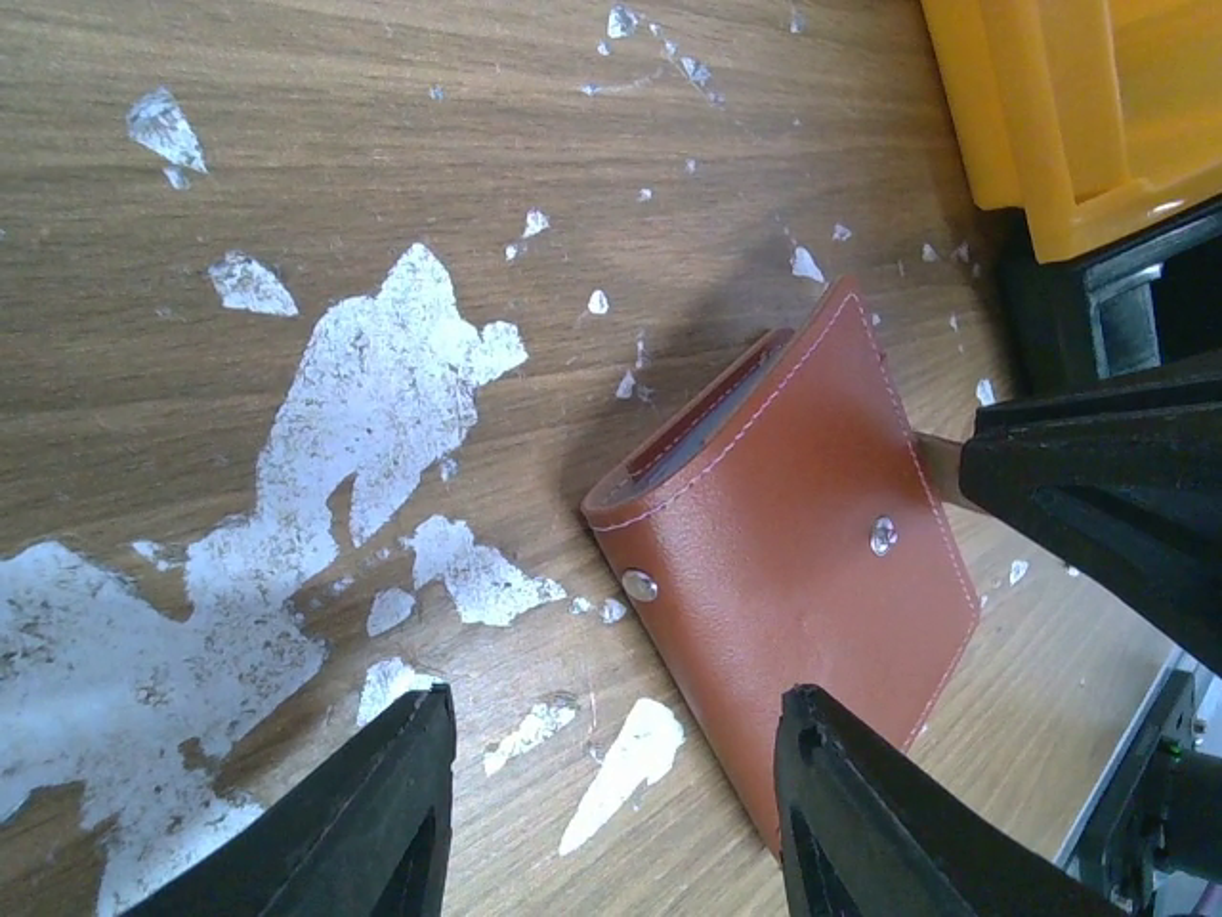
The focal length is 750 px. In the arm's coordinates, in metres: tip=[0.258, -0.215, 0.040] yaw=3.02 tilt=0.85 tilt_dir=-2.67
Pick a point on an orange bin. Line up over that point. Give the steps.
Orange bin: at (1083, 100)
Where the gripper would land: (476, 683)
Error right in the picture ≈ 0.156 m
Error up in the picture ≈ 0.125 m
Picture right, in the arm's axes = (cos(yaw), sin(yaw)) = (cos(3.02), sin(3.02)) = (-0.993, 0.121)
Picture up, in the arm's axes = (-sin(yaw), cos(yaw)) = (-0.121, -0.993)
Move = error right · picture right + error up · picture up = 0.156 · (-0.993, 0.121) + 0.125 · (-0.121, -0.993) = (-0.170, -0.105) m
Goal = tip + move = (0.258, -0.215) + (-0.170, -0.105) = (0.088, -0.320) m
Distance to move = √((-0.170)² + (-0.105)²) = 0.200 m
Lined up before moving (within 0.02 m)? 0.200 ≥ 0.02, so no
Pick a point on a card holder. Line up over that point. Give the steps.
Card holder: at (739, 526)
Where the gripper would land: (476, 683)
Error right in the picture ≈ 0.044 m
Error up in the picture ≈ 0.022 m
Picture right, in the arm's axes = (cos(yaw), sin(yaw)) = (cos(3.02), sin(3.02)) = (-0.993, 0.121)
Picture up, in the arm's axes = (-sin(yaw), cos(yaw)) = (-0.121, -0.993)
Move = error right · picture right + error up · picture up = 0.044 · (-0.993, 0.121) + 0.022 · (-0.121, -0.993) = (-0.046, -0.017) m
Goal = tip + move = (0.258, -0.215) + (-0.046, -0.017) = (0.212, -0.232) m
Distance to move = √((-0.046)² + (-0.017)²) = 0.049 m
Lined up before moving (within 0.02 m)? 0.049 ≥ 0.02, so no
